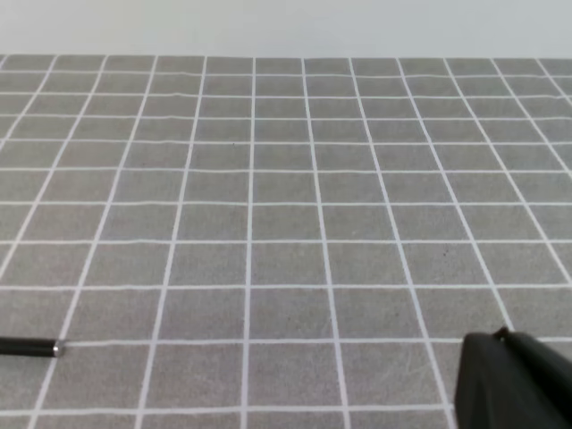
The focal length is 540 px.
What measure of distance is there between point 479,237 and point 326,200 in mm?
112

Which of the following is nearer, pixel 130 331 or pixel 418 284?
pixel 130 331

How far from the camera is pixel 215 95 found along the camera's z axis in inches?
21.22

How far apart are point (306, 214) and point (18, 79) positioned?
1.112 feet

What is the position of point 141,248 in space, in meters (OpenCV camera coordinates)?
(-0.090, 0.011, 0.362)

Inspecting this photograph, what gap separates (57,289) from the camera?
0.33m

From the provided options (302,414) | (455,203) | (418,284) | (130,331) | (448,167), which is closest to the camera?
(302,414)

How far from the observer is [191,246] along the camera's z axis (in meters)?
0.36

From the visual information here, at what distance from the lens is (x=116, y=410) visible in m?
0.27

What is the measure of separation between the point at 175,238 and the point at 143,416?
134mm

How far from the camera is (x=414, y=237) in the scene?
1.258 ft

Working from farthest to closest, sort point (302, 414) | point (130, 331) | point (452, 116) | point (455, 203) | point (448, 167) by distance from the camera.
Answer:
point (452, 116), point (448, 167), point (455, 203), point (130, 331), point (302, 414)

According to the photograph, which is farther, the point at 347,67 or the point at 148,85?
the point at 347,67

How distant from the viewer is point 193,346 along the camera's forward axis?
30.2 centimetres

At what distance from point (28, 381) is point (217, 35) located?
1.402 ft

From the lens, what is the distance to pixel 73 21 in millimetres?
567

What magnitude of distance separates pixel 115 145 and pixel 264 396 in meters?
0.27

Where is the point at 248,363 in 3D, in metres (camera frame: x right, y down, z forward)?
(-0.015, 0.072, 0.294)

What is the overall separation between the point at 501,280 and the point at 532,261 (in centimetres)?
3.4

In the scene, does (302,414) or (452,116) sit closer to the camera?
(302,414)

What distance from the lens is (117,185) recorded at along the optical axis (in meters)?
0.42

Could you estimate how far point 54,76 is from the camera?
54.9cm

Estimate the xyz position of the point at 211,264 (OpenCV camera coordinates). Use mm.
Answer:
(-42, 22, 352)
